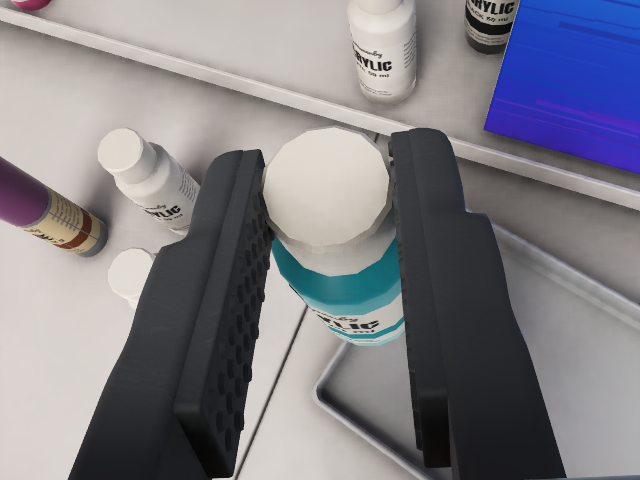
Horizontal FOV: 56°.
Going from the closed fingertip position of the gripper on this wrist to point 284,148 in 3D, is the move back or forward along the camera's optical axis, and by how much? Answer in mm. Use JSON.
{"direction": "back", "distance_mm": 22}

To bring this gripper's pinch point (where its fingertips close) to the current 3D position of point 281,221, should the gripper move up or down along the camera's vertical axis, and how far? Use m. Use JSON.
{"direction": "down", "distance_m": 0.021}

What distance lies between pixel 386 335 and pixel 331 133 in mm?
84

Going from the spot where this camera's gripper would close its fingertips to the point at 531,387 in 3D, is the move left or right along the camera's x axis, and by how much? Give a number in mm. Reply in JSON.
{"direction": "right", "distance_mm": 20}

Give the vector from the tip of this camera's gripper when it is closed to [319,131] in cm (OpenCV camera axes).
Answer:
(-0.3, 0.4, -2.2)

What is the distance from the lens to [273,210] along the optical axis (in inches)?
4.22

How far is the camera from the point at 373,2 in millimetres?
274

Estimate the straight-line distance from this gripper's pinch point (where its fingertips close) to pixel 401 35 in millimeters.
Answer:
183

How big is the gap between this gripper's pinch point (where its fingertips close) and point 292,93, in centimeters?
24.0

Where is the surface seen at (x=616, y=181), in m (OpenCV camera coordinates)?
(0.160, -0.032, 0.322)

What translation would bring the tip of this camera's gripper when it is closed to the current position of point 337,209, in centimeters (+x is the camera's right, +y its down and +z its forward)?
(0.0, 1.9, -2.7)

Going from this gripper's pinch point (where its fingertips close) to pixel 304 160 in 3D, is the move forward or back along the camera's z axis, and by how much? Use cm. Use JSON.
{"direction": "back", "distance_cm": 2.3}

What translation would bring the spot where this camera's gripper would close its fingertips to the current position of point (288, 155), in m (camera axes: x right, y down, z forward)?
(-0.009, 0.009, -0.023)

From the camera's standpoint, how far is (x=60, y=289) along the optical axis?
39.5cm

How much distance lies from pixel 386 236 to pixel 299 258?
0.017 meters

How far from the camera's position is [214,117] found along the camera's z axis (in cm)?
41.4

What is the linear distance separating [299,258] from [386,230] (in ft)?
0.057

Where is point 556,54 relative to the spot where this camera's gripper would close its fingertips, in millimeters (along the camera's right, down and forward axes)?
(110, -65, 153)

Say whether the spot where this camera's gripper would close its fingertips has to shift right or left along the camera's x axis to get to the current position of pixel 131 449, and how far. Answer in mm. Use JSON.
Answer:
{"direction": "left", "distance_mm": 24}

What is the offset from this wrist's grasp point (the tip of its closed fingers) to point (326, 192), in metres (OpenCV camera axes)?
(-0.002, 0.016, -0.026)
